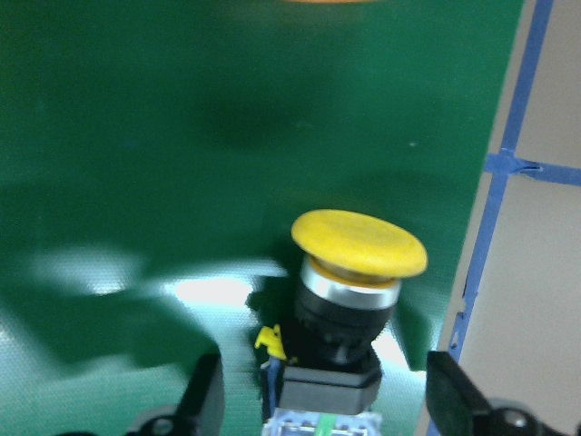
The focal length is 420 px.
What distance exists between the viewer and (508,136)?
228 millimetres

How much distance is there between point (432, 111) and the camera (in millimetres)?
133

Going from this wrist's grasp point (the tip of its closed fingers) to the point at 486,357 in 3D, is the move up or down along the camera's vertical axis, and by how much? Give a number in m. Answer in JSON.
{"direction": "down", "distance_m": 0.031}

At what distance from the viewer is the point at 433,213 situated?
142mm

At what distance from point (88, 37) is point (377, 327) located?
116 mm

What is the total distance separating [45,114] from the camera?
110 mm

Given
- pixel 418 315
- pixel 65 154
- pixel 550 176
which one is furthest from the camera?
pixel 550 176

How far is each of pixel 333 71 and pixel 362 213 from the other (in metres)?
0.045

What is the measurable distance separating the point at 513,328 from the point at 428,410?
18.4 centimetres

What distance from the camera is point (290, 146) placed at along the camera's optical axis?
0.419ft

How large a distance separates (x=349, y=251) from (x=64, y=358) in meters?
0.093

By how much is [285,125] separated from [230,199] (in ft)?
0.091

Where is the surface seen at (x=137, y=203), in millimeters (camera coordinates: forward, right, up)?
(122, -45, 4)

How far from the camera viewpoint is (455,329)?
0.836 feet

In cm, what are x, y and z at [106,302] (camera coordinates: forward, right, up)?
(12.7, -5.6, -2.6)

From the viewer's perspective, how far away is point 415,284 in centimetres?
14.8

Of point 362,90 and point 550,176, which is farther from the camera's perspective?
point 550,176

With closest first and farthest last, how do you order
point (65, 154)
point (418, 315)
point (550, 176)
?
point (65, 154), point (418, 315), point (550, 176)

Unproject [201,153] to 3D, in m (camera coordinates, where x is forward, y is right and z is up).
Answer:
(0.123, -0.026, 0.019)

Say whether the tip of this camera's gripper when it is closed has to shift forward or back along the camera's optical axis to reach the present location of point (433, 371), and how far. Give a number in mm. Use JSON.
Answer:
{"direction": "back", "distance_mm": 24}

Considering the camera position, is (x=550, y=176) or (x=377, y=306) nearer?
(x=377, y=306)

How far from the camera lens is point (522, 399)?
0.287 metres

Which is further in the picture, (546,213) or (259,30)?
(546,213)

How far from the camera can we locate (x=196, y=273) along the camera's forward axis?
132mm

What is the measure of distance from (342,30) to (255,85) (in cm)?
3.0

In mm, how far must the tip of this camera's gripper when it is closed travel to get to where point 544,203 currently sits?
174

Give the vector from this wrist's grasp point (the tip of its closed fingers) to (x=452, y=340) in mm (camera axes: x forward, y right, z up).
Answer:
(96, 85, -16)
